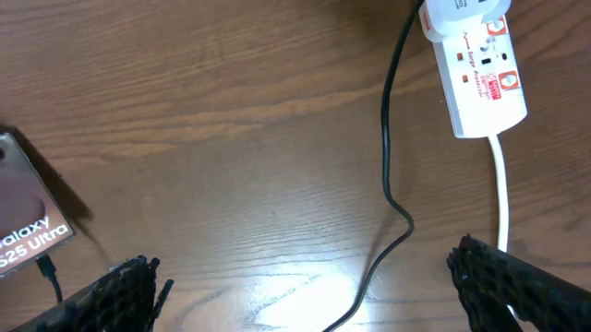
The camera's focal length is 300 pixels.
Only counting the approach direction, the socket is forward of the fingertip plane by 228 millimeters.
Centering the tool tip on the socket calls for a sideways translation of 181 millimeters to the right.
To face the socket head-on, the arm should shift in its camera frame up.
